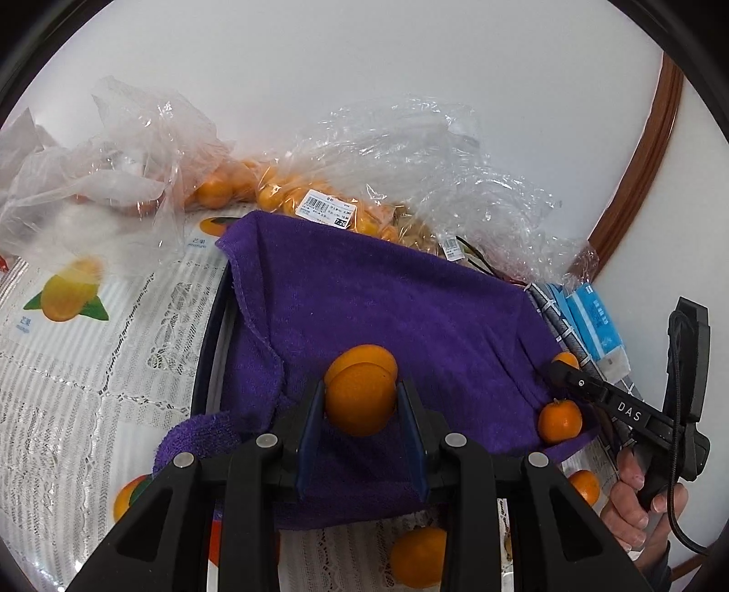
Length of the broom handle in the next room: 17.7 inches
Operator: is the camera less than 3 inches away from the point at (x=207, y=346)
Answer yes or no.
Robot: no
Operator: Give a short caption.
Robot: Gripper picking up orange fruit
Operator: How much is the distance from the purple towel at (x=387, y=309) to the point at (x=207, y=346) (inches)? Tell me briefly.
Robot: Approximately 6.0 inches.
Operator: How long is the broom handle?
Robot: The broom handle is 17.7 inches long.
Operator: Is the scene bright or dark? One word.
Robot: Bright
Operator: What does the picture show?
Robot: A black gripper holds an orange fruit over a purple cloth-lined container, with more fruit and clear plastic bags around it on a patterned tablecloth.
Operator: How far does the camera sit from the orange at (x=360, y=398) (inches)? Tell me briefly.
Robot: Roughly 4.5 inches.
